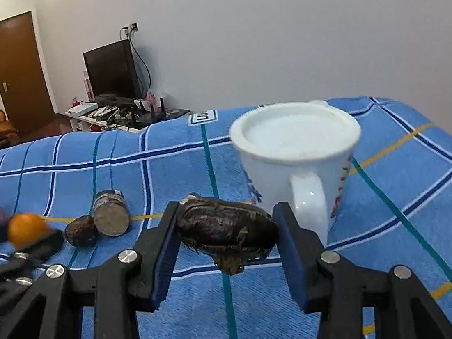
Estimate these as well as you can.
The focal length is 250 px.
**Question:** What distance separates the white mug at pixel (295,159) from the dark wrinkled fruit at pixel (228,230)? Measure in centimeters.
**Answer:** 7.1 cm

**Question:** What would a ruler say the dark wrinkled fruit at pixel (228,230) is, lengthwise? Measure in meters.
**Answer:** 0.045 m

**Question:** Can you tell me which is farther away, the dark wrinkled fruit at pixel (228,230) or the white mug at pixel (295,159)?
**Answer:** the white mug

